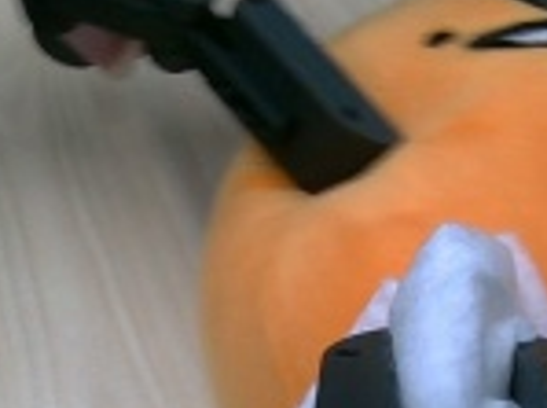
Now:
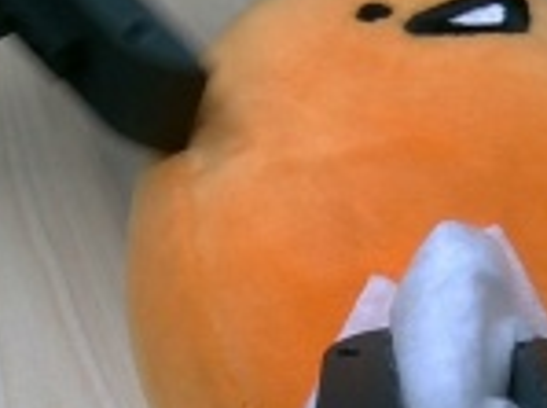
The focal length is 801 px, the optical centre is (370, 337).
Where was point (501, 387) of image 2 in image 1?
moved
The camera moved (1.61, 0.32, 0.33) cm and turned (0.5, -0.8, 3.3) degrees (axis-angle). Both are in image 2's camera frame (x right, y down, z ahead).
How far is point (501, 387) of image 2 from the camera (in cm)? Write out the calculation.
Same point in image 1: it moved, so can't triangulate
Depth by eye ≈ 9.4 cm
